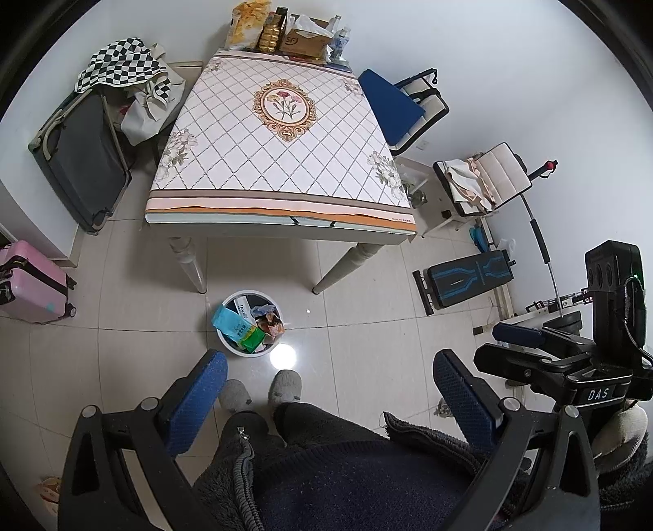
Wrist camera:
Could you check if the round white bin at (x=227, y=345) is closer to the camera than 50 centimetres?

no

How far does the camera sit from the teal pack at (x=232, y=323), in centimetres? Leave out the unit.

84.5

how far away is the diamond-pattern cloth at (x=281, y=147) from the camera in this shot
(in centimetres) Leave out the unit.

61.9

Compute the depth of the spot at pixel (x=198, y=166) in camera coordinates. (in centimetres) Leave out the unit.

50.9

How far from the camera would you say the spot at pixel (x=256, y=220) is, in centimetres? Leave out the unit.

52.7

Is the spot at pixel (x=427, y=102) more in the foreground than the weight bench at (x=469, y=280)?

yes

